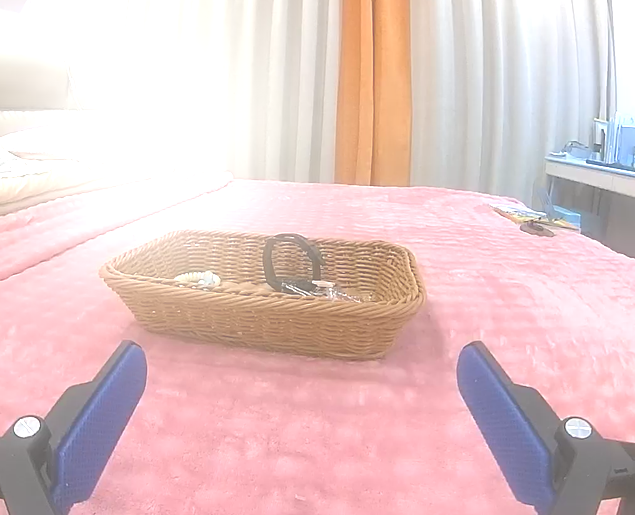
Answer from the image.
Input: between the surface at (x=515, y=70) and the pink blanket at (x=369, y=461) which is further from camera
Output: the surface at (x=515, y=70)
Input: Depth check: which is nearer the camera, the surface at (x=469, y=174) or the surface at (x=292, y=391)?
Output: the surface at (x=292, y=391)
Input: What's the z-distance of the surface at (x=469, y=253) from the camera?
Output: 0.62 m
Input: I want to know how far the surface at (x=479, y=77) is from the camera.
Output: 1.88 m
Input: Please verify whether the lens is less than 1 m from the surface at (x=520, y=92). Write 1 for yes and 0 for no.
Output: 0
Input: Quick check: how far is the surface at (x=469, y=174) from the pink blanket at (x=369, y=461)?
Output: 2.11 m
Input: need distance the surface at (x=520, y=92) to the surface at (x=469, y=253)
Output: 1.82 m
